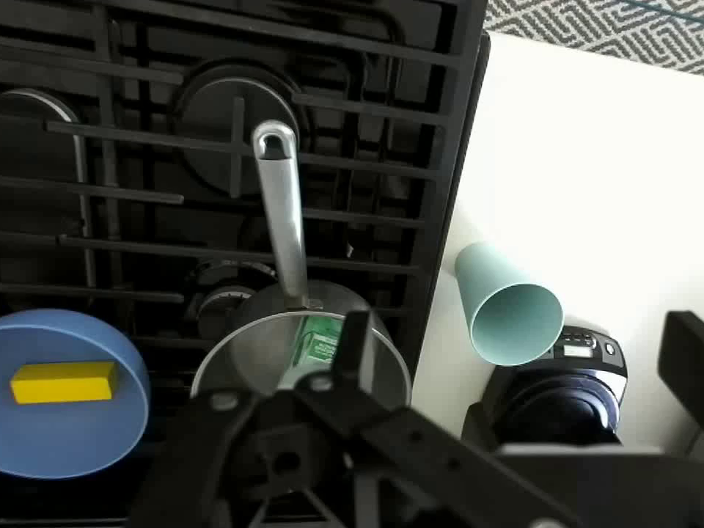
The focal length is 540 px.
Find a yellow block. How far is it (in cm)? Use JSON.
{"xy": [65, 381], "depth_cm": 50.5}
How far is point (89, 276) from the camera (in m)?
0.510
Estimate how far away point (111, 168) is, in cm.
46.5
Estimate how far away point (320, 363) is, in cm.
50.2
